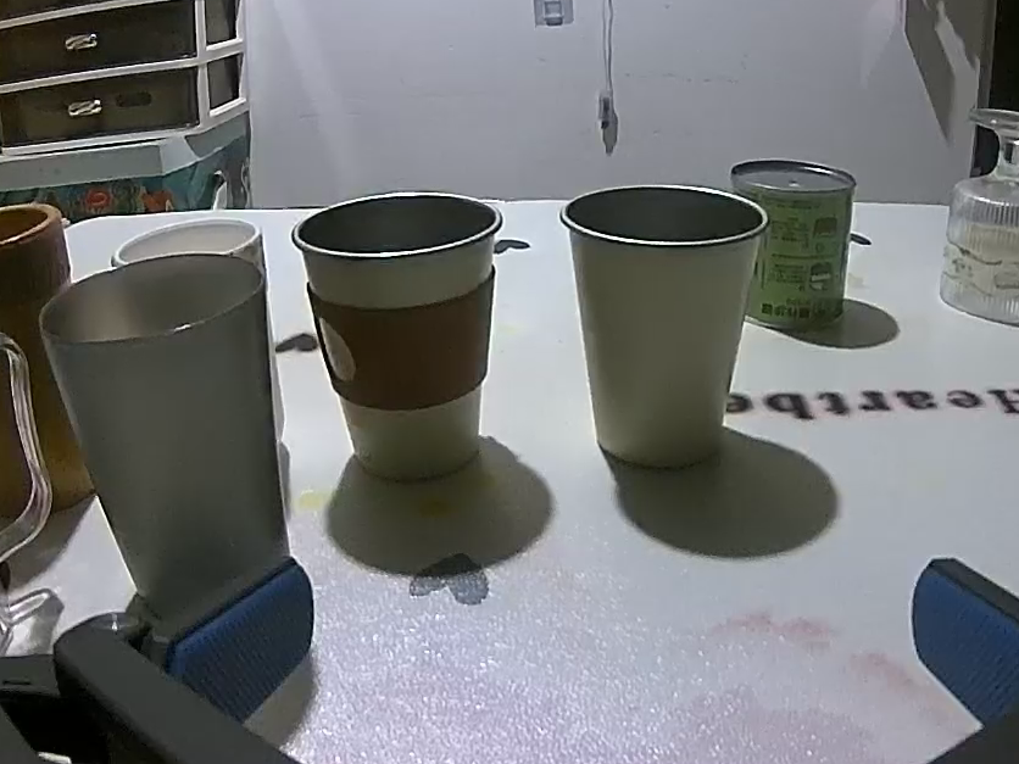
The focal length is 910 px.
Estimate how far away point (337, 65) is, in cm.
123.2
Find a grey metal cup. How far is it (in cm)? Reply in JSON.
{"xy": [167, 438], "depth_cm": 24.2}
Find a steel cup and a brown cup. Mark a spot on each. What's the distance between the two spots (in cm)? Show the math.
Steel cup: at (661, 322), depth ≈ 34.1 cm
Brown cup: at (1, 282), depth ≈ 28.6 cm
Gap in the image plane ≈ 24.8 cm
Depth gap = 34.1 − 28.6 = 5.5 cm
Total distance = √(gap in the image plane² + depth gap²) = √(24.8² + 5.5²) = 25.4 cm
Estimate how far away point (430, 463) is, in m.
0.361
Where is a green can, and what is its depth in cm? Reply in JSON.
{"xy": [792, 243], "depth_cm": 48.5}
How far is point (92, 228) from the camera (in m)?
0.683
